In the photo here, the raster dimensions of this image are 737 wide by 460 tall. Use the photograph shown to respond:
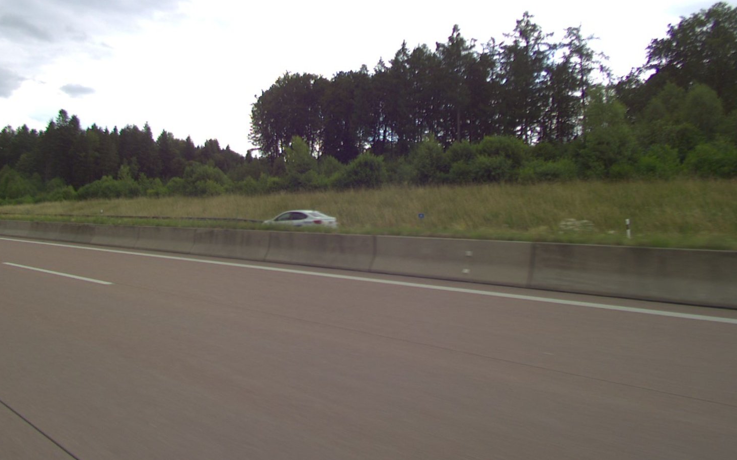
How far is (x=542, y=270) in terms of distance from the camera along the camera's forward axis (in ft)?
30.8

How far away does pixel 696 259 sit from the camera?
8146mm

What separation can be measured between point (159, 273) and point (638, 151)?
35708 millimetres

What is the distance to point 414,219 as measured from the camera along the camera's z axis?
36467mm

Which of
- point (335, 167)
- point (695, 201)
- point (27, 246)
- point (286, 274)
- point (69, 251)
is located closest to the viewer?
point (286, 274)

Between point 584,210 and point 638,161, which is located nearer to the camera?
point 584,210

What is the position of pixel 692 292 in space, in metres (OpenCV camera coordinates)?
(4.77, 0.88, 8.06)

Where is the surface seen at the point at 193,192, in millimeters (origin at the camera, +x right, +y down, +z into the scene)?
(-22480, -4690, 62691)

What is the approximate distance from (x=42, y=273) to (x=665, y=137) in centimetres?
4998

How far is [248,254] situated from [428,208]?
25.0m

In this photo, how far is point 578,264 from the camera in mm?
9060

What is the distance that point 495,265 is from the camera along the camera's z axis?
9.89 meters

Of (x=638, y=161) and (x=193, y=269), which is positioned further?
(x=638, y=161)

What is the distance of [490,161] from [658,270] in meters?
35.2

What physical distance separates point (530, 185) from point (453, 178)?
619 cm

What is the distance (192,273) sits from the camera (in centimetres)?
1140

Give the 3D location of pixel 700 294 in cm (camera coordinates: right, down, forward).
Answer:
(481, 91, 795)

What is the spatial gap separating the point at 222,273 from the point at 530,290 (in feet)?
21.9

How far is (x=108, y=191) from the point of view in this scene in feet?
245

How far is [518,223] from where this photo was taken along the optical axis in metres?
31.8

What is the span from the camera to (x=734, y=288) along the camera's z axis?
25.7 ft

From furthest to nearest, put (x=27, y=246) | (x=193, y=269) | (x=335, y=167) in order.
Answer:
(x=335, y=167) > (x=27, y=246) > (x=193, y=269)

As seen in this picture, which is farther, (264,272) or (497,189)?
(497,189)
